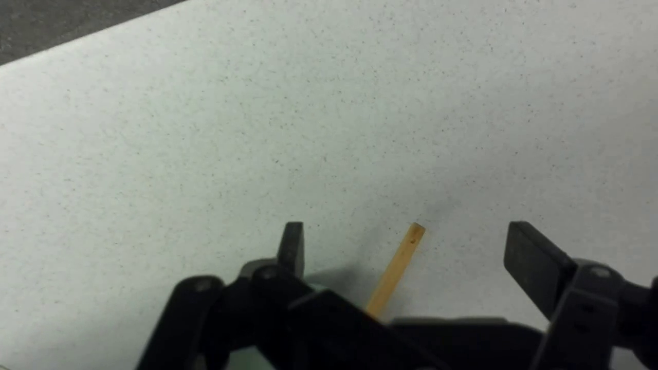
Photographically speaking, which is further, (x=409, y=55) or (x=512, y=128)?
(x=512, y=128)

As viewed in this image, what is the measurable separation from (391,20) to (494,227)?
0.266m

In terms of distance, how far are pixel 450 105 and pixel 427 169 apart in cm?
7.2

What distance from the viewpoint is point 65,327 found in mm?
415

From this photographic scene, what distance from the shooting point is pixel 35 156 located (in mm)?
356

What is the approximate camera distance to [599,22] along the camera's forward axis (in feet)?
1.272

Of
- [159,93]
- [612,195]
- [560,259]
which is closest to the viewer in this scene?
[560,259]

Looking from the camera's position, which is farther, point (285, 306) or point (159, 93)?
point (159, 93)

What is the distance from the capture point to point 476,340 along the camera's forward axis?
89 millimetres

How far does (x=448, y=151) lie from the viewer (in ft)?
1.347

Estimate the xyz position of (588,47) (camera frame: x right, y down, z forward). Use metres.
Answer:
(0.270, -0.145, 0.395)

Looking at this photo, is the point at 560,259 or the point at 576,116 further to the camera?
the point at 576,116

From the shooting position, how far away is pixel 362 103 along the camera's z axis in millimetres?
379

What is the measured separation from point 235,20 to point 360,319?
12.73 inches

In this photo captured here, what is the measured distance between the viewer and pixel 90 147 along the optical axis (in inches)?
14.18

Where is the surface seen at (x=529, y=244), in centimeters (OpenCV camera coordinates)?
(7.4, 2.2, 14.0)

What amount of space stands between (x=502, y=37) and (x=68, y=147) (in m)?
0.435

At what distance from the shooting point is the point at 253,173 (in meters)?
0.389

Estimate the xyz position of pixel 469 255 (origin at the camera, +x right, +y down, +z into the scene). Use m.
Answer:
(0.170, 0.085, 0.460)

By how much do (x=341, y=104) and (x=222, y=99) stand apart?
11.5 centimetres

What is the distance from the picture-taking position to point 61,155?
359 mm

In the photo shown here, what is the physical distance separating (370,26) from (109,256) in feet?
1.158

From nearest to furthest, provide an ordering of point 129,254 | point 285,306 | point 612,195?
1. point 285,306
2. point 129,254
3. point 612,195
